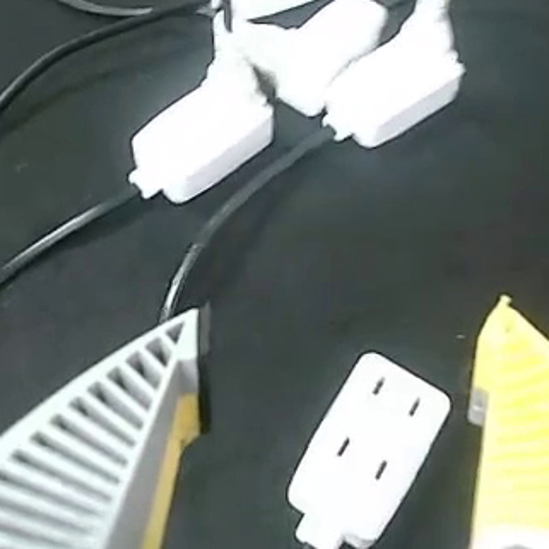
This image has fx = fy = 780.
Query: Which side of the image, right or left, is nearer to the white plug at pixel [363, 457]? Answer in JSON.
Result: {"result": "right"}
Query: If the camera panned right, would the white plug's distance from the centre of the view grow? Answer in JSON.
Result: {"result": "no"}
